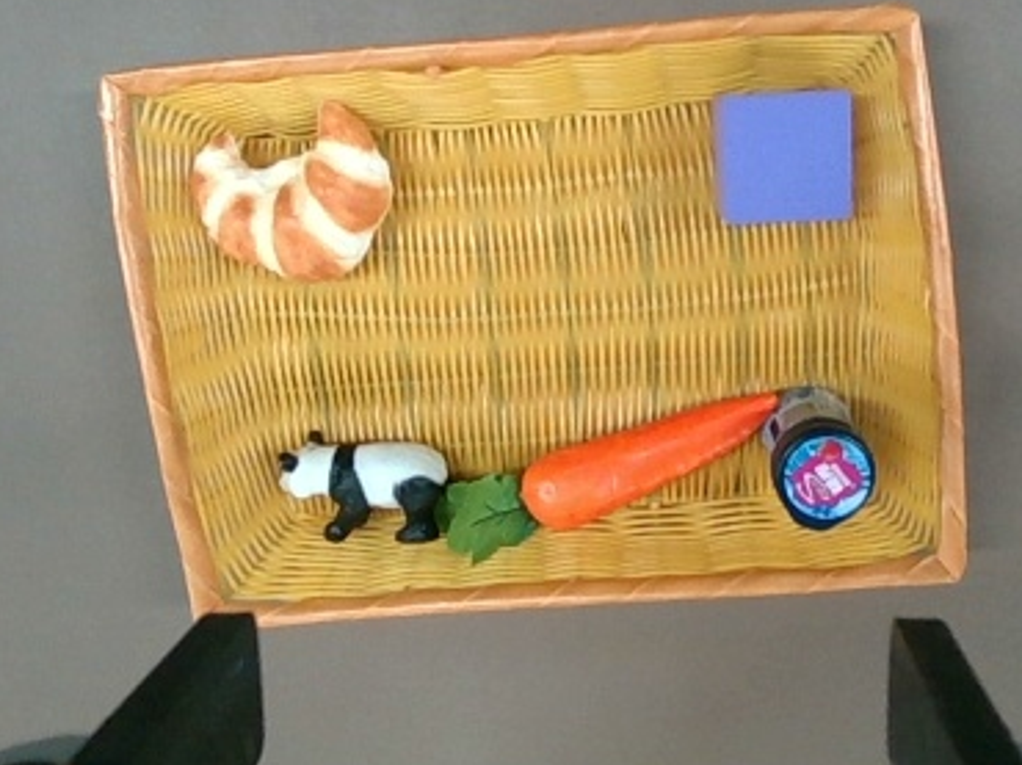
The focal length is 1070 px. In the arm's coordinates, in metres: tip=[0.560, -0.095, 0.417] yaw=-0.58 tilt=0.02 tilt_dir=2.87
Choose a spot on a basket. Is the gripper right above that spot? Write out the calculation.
Basket: at (556, 291)
Spot straight below the gripper: (639, 320)
Gap right in the picture: about -0.044 m
Gap up in the picture: about 0.016 m
Picture right, in the arm's axes = (cos(yaw), sin(yaw)) = (cos(-0.58), sin(-0.58)) = (0.836, -0.548)
Picture up, in the arm's axes = (-sin(yaw), cos(yaw)) = (0.548, 0.836)
Move = gap right * picture right + gap up * picture up = -0.044 * (0.836, -0.548) + 0.016 * (0.548, 0.836) = (-0.028, 0.037) m
Target = tip + move = (0.560, -0.095) + (-0.028, 0.037) = (0.532, -0.058) m
Distance to move = sqrt((-0.028)^2 + 0.037^2) = 0.046 m
Lined up (within 0.02 m)? 0.046 >= 0.02, so no
